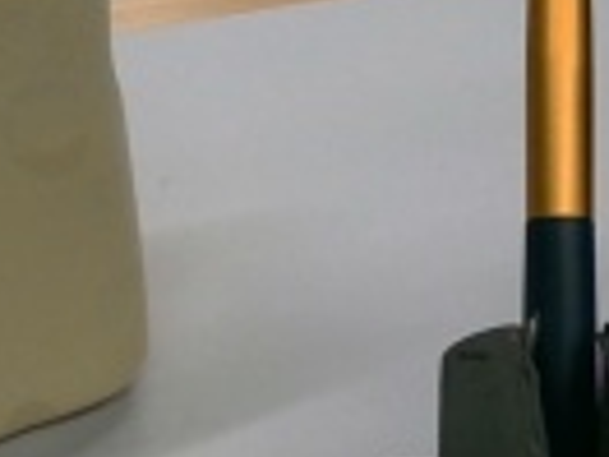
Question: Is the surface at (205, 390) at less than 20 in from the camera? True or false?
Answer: true

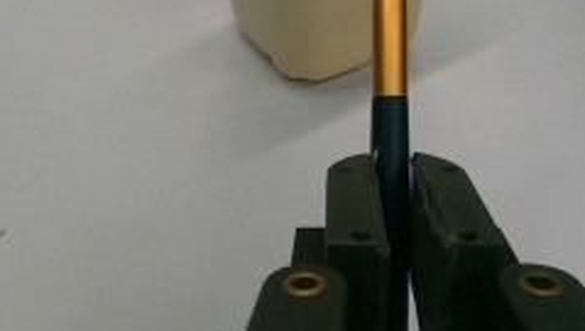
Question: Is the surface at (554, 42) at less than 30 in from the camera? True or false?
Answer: true

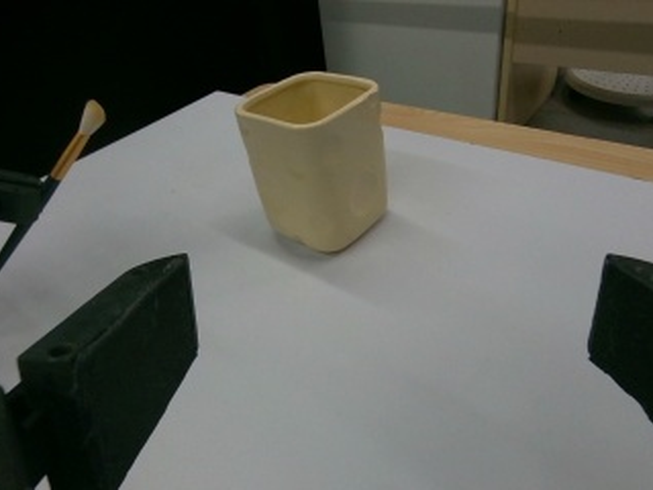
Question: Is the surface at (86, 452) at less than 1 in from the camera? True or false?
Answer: false

